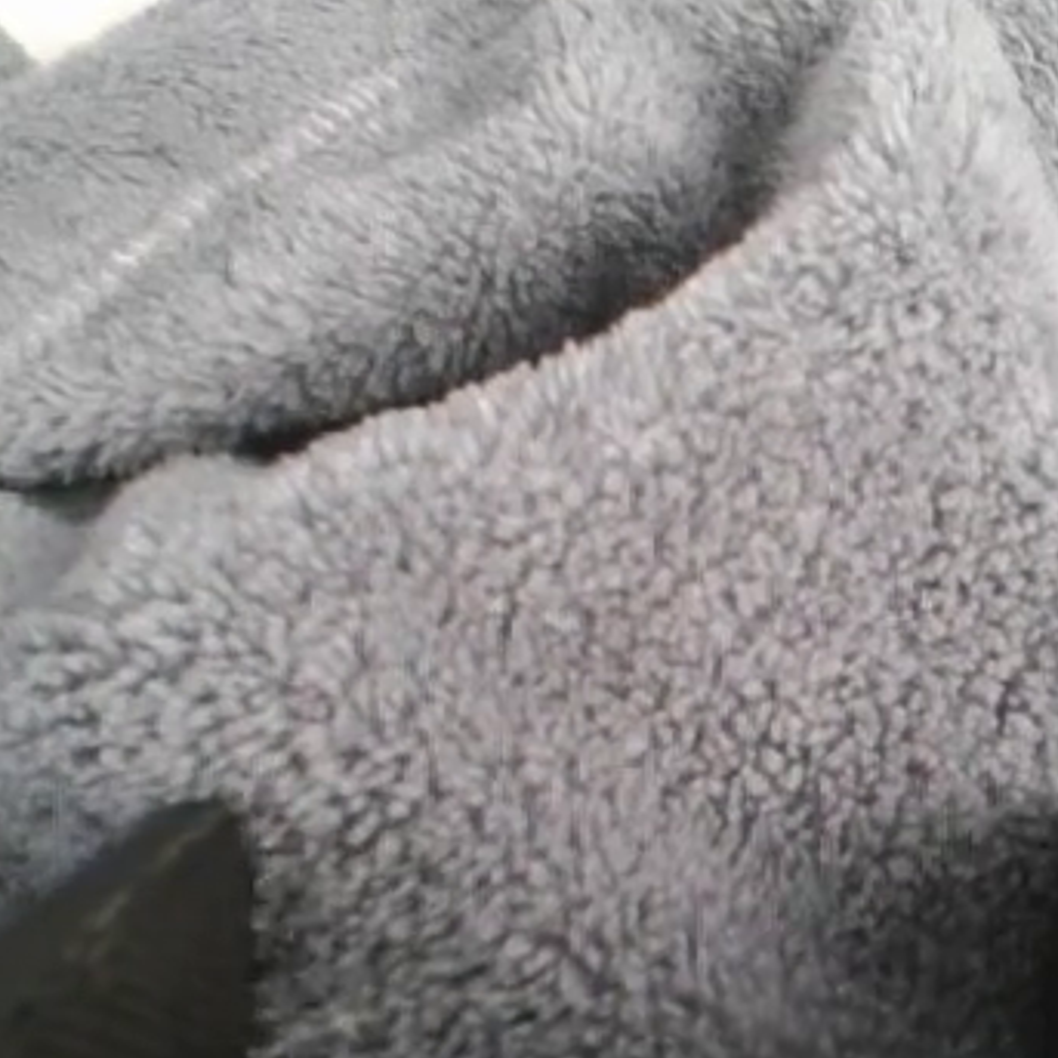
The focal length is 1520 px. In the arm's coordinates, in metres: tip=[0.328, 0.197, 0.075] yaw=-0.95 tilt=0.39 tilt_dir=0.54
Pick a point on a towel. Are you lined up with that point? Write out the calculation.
Towel: pixel (655, 417)
Spot straight below the gripper: (656, 997)
Gap right in the image ≈ -0.001 m
Gap up in the image ≈ 0.046 m
Image right, in the arm's axes = (cos(yaw), sin(yaw)) = (cos(-0.95), sin(-0.95)) = (0.582, -0.813)
Image up, in the arm's axes = (-sin(yaw), cos(yaw)) = (0.813, 0.582)
Move = gap right × image right + gap up × image up = -0.001 × (0.582, -0.813) + 0.046 × (0.813, 0.582) = (0.037, 0.028) m
New position = tip + move = (0.328, 0.197) + (0.037, 0.028) = (0.365, 0.225) m
Distance to move = √(0.037² + 0.028²) = 0.046 m
Lined up (within 0.02 m)? 0.046 ≥ 0.02, so no
